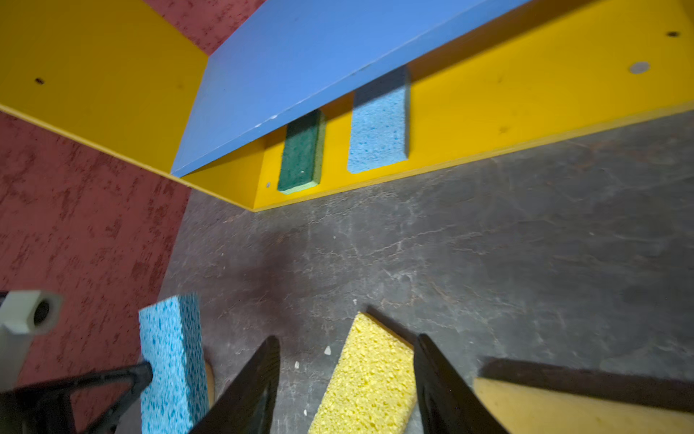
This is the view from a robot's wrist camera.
**Question:** If a tracker's offset is estimated x minus true x (rightward positive), and it put the estimate on the smooth pale yellow foam block at (533, 410) when the truth was the yellow sponge at (369, 398), is the offset negative or positive?
**Answer:** Positive.

**Question:** Suppose a pointer is wrongly resting on the yellow sponge at (369, 398) instead of the smooth pale yellow foam block at (533, 410). To fix it, should it slide right or left in the picture?
**Answer:** Right.

